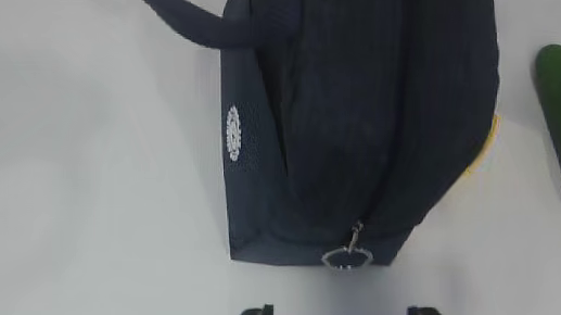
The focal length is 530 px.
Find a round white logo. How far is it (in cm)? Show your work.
Location: (232, 120)
Edge pixels: (233, 105), (233, 161)
Size in the image = 161 − 105 = 56 px
Real size ≈ 3.4 cm
Distance = focal length × real size / size in the image = 530 × 3.4 / 56 = 32.2 cm
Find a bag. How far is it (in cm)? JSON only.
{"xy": [359, 68], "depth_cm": 21.8}
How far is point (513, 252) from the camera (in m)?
0.444
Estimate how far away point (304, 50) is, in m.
0.220
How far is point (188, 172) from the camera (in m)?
0.394
